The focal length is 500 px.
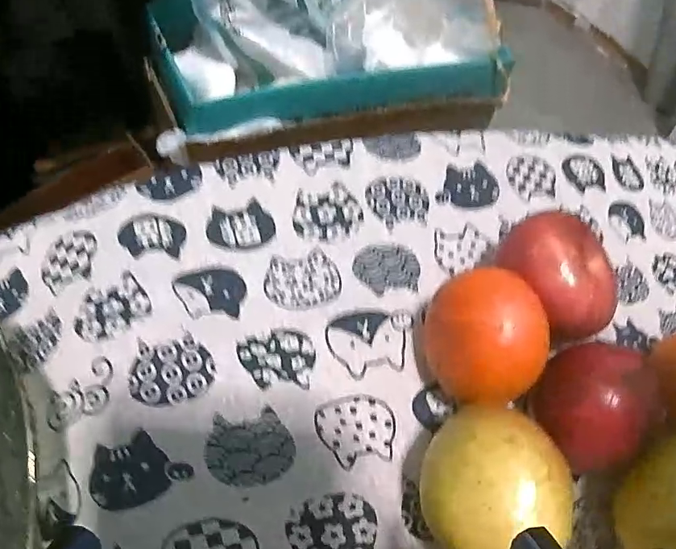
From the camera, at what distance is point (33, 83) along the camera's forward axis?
469 mm

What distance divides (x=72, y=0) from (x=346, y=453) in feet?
1.658

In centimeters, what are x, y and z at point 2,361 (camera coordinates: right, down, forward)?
(-15.4, 3.2, 18.7)

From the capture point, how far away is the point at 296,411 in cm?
22.1

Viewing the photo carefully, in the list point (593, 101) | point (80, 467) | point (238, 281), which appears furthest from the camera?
point (593, 101)

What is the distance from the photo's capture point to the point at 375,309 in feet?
0.865

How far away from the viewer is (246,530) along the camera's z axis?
0.182 metres

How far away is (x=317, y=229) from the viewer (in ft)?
0.947

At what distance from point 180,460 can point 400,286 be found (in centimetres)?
15.1

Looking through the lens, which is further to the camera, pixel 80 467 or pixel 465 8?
pixel 465 8

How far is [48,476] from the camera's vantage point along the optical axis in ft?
0.624

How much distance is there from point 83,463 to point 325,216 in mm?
189

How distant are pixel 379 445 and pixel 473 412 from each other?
2.12 inches

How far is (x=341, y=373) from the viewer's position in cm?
24.0

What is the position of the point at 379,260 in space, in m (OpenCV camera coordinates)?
(0.024, -0.008, 0.286)

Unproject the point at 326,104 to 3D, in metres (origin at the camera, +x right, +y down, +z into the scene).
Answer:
(-0.008, -0.159, 0.440)

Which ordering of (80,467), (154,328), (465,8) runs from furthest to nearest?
(465,8) > (154,328) > (80,467)

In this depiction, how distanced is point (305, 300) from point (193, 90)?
321mm

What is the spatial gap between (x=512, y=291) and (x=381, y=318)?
0.074 metres

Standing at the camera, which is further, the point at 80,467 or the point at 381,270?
the point at 381,270

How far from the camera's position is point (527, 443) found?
0.549ft

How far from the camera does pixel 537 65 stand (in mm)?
1264

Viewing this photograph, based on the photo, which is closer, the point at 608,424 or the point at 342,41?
the point at 608,424
